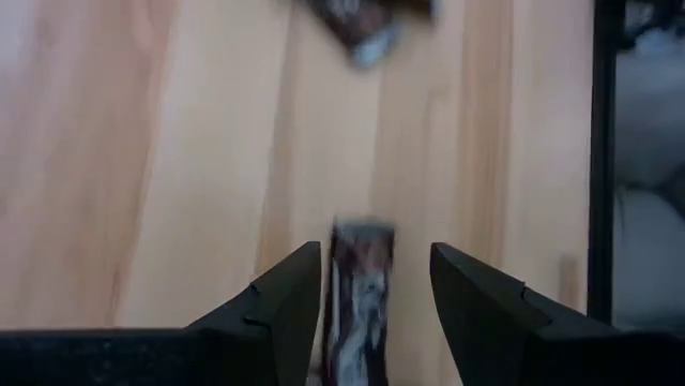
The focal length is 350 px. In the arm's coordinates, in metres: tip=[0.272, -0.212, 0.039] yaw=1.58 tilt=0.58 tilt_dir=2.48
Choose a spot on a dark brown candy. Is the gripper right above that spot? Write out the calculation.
Dark brown candy: at (359, 300)
Going straight down, the gripper lands at: (340, 251)
Gap right in the image ~ 0.007 m
Gap up in the image ~ -0.019 m
Image right, in the arm's axes = (cos(yaw), sin(yaw)) = (cos(1.58), sin(1.58)) = (-0.009, 1.000)
Image up, in the arm's axes = (-sin(yaw), cos(yaw)) = (-1.000, -0.009)
Move = gap right * image right + gap up * image up = 0.007 * (-0.009, 1.000) + (-0.019) * (-1.000, -0.009) = (0.019, 0.007) m
Goal = tip + move = (0.272, -0.212) + (0.019, 0.007) = (0.291, -0.205) m
Length of the move = sqrt(0.019**2 + 0.007**2) = 0.02025 m
Lined up (within 0.02 m)? 0.02025 >= 0.02, so no
